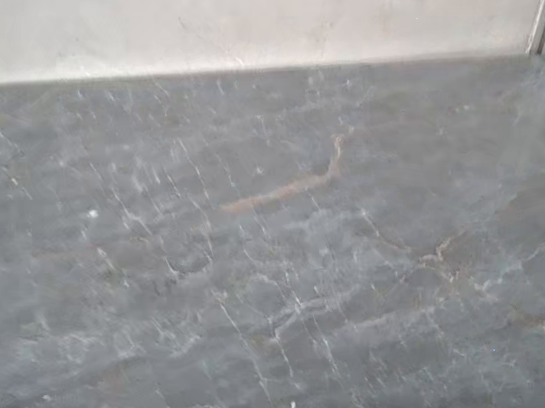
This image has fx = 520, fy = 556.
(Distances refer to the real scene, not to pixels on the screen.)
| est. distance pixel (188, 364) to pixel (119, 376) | 3.1 centimeters. |
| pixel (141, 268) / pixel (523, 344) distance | 19.9 centimeters. |
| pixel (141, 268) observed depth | 28.6 centimeters. |
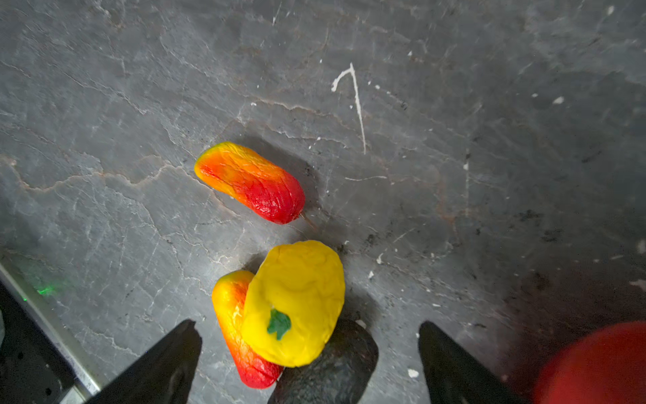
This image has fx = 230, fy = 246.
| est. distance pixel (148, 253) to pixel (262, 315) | 13.6 centimeters. |
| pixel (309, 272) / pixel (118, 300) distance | 18.4 centimeters. |
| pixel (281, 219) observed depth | 15.8 centimeters. |
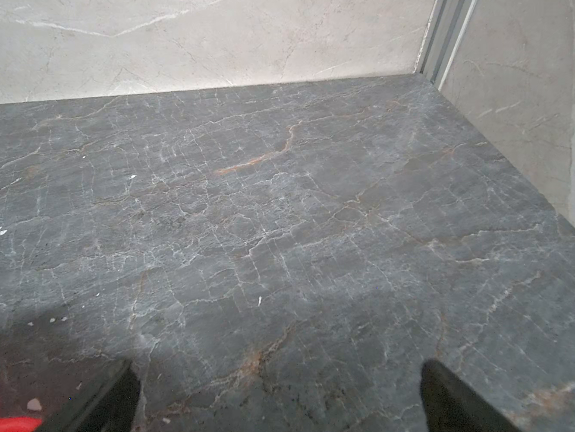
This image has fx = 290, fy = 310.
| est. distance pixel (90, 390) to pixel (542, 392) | 21.8 centimeters. |
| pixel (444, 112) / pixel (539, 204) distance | 14.6 centimeters. |
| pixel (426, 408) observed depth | 9.3 centimeters. |
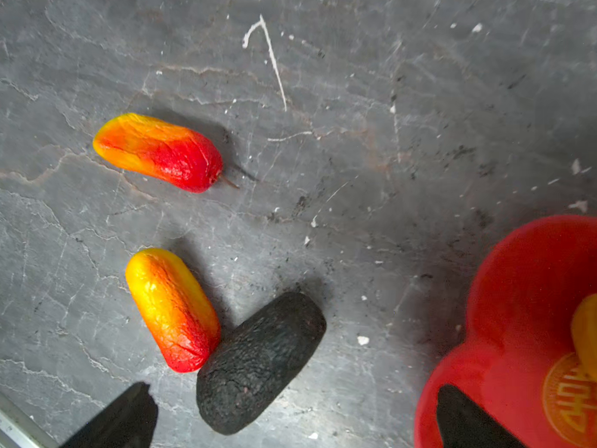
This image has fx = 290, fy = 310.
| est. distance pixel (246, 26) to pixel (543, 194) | 23.9 centimeters. |
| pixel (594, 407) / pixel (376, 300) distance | 12.9 centimeters. |
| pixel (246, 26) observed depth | 21.8 centimeters. |
